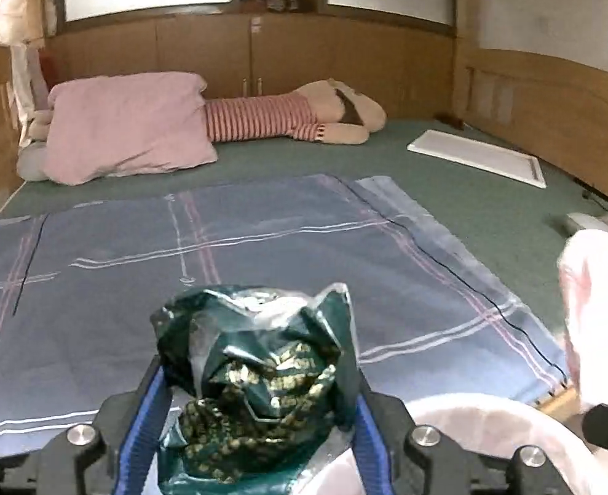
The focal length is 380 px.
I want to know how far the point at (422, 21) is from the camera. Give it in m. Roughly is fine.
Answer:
1.58 m
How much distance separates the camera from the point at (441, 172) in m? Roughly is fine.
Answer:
1.05 m
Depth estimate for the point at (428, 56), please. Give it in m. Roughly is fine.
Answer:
1.65 m
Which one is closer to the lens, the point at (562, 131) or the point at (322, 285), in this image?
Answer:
the point at (322, 285)
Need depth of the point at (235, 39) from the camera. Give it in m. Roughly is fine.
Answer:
1.37 m
